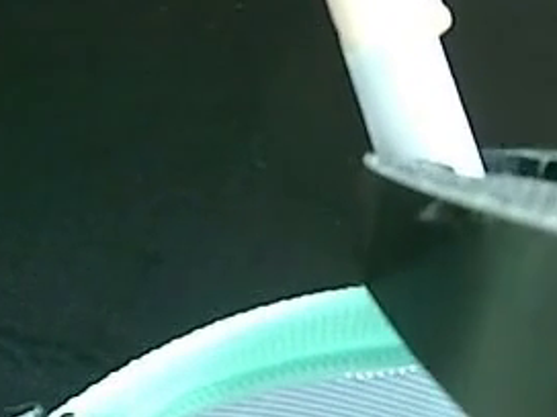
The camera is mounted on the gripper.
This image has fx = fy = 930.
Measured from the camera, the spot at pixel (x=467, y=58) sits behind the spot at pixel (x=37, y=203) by 81 mm.
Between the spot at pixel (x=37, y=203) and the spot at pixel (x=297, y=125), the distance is 135 mm.
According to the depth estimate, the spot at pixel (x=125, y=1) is 504 mm from the camera.
